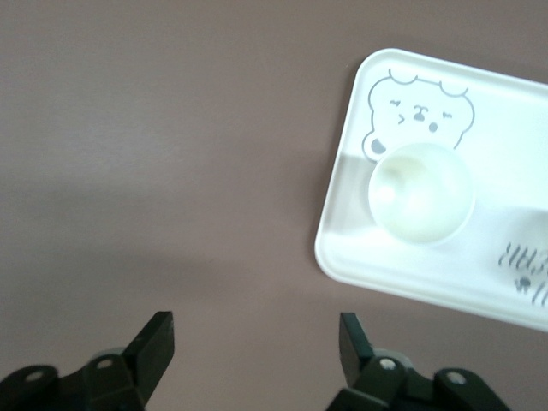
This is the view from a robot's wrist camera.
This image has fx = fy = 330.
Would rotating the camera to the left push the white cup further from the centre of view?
Yes

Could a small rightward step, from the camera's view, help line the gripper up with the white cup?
Yes

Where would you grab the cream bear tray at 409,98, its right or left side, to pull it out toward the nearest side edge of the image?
Right

